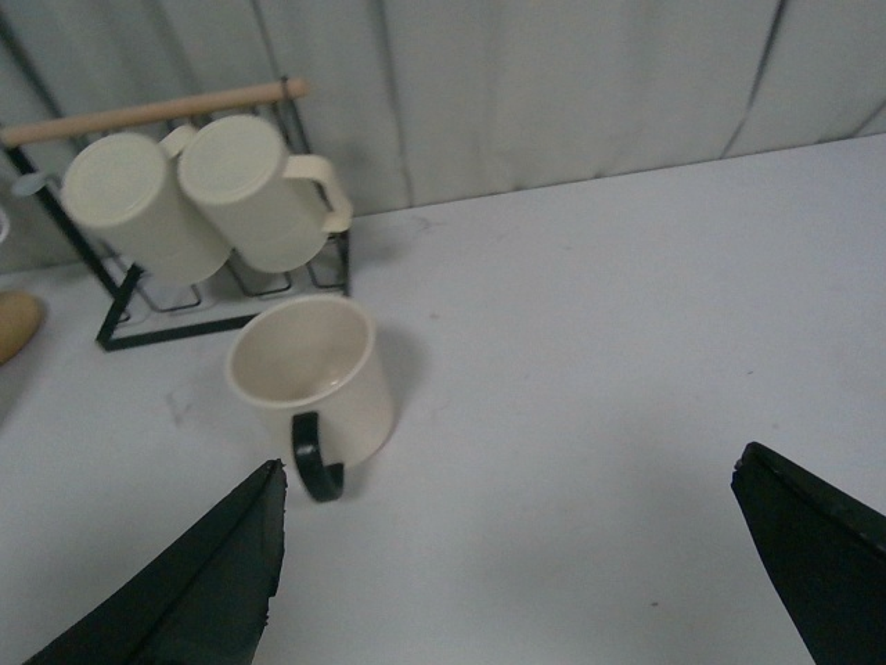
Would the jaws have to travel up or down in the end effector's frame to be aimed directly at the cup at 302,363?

In the gripper's frame, the vertical direction toward the cup at 302,363 is down.

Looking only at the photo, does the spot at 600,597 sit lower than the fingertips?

Yes.

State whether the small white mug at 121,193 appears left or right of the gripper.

Hmm, left.

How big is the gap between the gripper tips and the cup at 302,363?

The fingertips are 33.3 centimetres from the cup at 302,363.

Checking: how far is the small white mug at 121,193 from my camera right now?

Depth: 36.5 centimetres.

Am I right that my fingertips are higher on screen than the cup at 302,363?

No.

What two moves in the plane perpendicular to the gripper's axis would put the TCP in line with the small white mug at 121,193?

The sideways and vertical offset from the gripper's axis to the small white mug at 121,193 is 22.5 centimetres to the left and 2.9 centimetres down.

